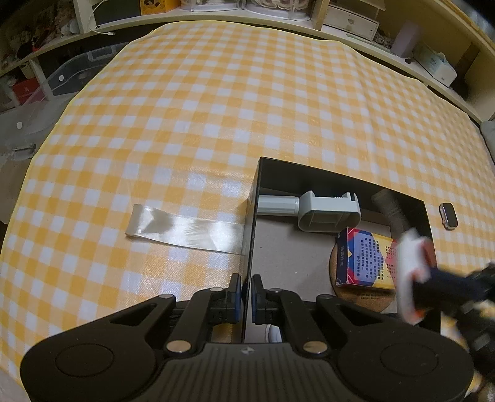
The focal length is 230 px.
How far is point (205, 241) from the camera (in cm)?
22.0
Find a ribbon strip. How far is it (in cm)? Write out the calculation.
Pixel: (148, 222)
Edges: (182, 246), (188, 216)
Span in pixels = √((188 − 182)² + (246 − 216)²) = 31 px
True span ≈ 3.0 cm
Distance from the camera = focal length × true span / span in pixels = 230 × 3.0 / 31 = 22.3 cm
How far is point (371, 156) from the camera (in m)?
0.295
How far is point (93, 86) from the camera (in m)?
0.277
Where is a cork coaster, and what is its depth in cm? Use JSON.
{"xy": [377, 300], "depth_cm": 21.0}
